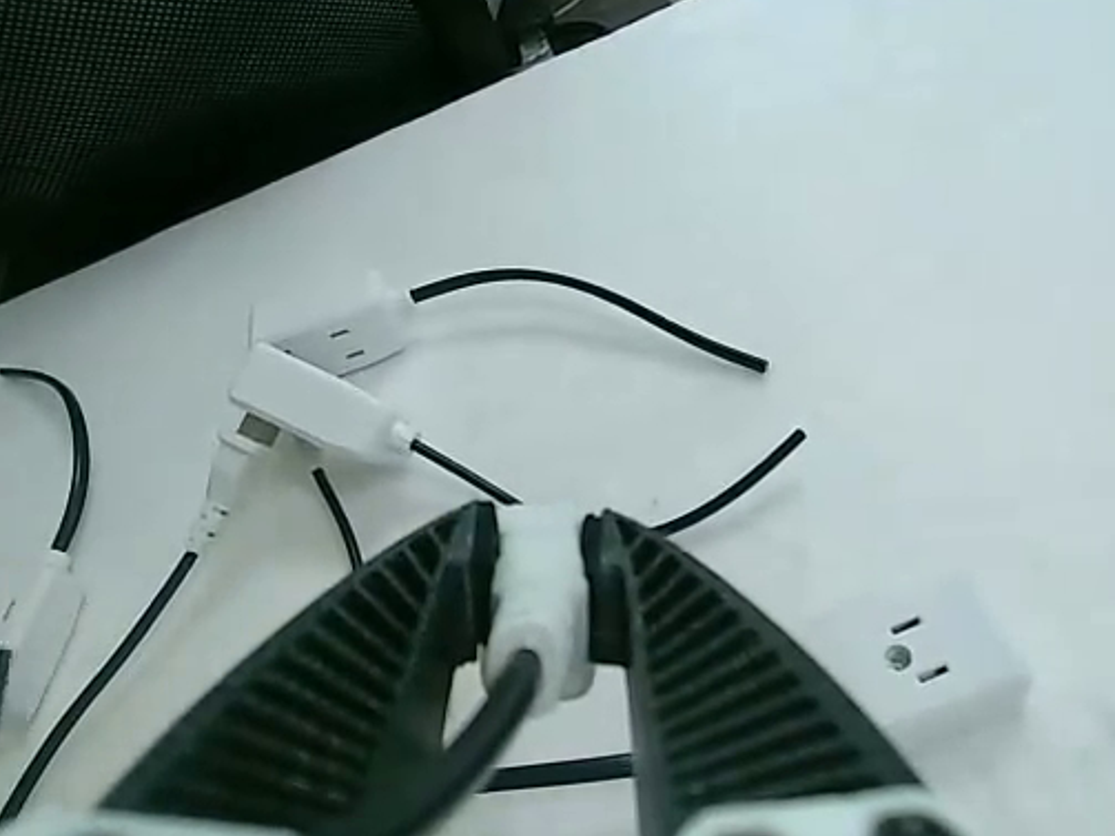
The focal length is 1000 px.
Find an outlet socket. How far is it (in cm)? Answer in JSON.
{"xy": [929, 657], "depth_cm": 22.8}
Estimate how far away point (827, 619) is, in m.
0.248
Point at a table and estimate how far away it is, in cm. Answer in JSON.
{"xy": [1045, 194], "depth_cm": 30.9}
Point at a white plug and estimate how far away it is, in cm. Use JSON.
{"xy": [541, 626], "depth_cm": 11.8}
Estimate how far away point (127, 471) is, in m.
0.358
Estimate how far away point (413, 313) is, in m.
0.361
